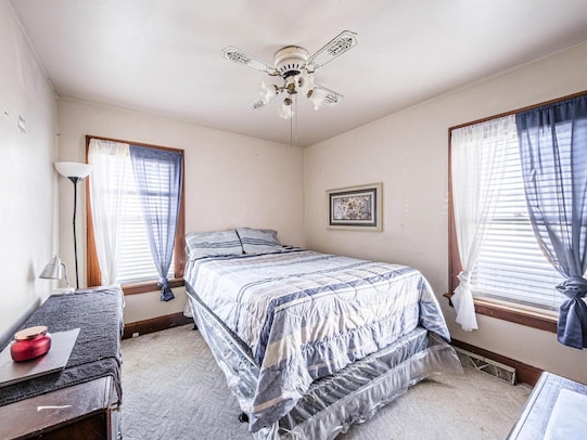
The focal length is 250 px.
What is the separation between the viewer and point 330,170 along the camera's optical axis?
3.95 m

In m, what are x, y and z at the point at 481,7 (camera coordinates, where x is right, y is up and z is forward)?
(1.10, 1.25, 1.56)

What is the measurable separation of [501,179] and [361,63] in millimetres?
1555

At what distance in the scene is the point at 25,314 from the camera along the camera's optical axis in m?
1.48

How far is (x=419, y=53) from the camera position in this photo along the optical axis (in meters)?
1.97

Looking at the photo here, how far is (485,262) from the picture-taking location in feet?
7.82

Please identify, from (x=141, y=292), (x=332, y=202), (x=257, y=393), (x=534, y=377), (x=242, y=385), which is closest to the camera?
(x=257, y=393)

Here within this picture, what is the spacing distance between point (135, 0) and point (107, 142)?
1748mm

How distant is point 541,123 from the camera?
206 centimetres

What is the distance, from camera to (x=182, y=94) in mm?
2479

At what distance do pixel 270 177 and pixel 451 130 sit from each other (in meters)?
2.43

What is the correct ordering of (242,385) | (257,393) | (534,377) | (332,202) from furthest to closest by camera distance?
1. (332,202)
2. (534,377)
3. (242,385)
4. (257,393)

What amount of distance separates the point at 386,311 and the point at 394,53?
6.45 feet

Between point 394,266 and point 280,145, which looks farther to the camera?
point 280,145

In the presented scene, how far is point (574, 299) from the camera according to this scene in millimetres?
1874

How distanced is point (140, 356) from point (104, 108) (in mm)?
2660

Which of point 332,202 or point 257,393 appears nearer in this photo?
point 257,393

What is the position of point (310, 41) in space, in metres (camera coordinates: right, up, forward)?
(0.12, 1.25, 1.79)

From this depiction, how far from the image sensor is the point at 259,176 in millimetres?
3904

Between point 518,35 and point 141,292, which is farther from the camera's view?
point 141,292

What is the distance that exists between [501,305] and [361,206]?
1750 mm

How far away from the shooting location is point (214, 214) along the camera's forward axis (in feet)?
11.3

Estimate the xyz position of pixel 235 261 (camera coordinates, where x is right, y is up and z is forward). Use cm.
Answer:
(-65, -47, 279)
